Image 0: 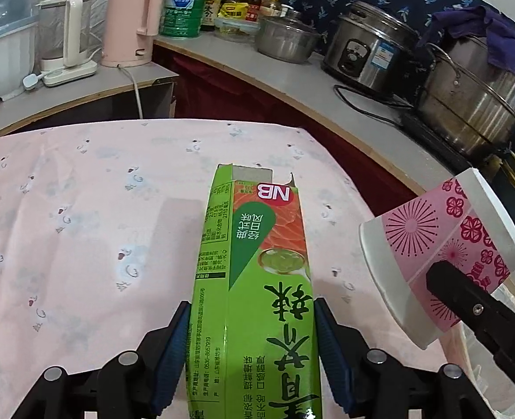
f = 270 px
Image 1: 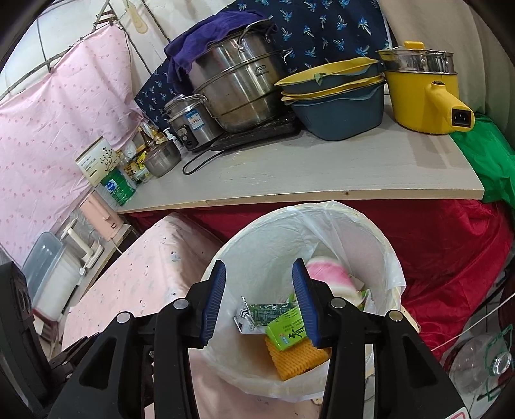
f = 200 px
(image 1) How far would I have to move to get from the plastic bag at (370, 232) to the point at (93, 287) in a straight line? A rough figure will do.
30 in.

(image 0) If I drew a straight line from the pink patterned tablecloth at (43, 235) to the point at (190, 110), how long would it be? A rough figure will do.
25 in.

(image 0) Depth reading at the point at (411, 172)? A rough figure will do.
16 in.

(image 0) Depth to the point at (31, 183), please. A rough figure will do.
9 in.

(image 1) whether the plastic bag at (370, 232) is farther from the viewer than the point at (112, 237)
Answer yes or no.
No.

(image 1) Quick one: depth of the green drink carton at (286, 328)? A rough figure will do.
9 in.

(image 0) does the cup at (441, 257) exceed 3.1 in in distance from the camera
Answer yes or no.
Yes.

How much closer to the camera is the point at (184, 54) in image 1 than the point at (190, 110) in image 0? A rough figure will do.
16 in.

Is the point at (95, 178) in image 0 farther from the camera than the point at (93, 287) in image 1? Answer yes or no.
No.

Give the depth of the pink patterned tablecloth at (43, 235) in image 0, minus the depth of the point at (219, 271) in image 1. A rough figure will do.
3 in.

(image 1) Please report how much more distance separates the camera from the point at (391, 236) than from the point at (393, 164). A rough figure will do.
6 in.

